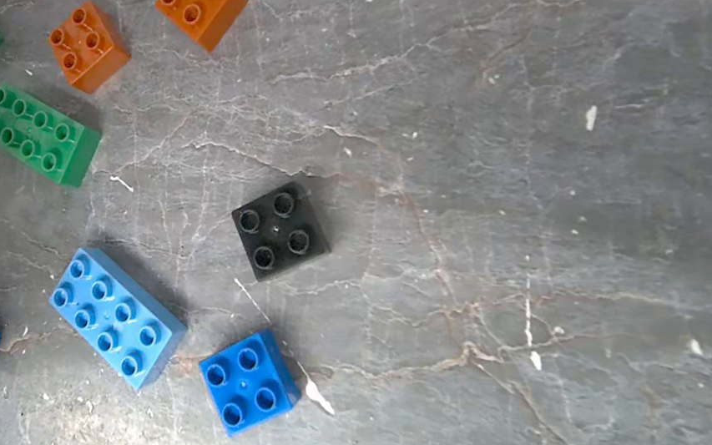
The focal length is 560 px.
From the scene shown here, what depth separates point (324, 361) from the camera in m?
0.26

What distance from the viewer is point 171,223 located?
270 mm

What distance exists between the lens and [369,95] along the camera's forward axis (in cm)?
26.5

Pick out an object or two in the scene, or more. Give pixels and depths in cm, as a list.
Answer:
- light blue oblong brick (117,315): 24.7 cm
- dark blue square brick (249,381): 24.4 cm
- black square brick (280,230): 24.5 cm

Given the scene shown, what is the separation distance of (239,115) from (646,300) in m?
0.17

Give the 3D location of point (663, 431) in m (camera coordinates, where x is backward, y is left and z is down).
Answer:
(-0.249, -0.100, 0.067)

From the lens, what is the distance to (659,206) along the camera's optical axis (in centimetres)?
25.3

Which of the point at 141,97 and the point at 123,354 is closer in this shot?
the point at 123,354

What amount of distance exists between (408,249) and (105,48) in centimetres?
17.1

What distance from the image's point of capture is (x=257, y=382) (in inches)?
9.57

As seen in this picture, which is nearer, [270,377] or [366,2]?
[270,377]

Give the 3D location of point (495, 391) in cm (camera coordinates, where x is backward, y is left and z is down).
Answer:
(-25.4, -4.9, 6.0)

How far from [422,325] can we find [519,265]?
43 mm

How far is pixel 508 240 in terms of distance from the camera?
0.26m

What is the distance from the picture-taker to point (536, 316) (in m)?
0.25

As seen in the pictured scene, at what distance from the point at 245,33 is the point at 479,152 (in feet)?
0.39

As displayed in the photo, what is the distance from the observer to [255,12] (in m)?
0.27

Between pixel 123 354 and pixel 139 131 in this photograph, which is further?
pixel 139 131
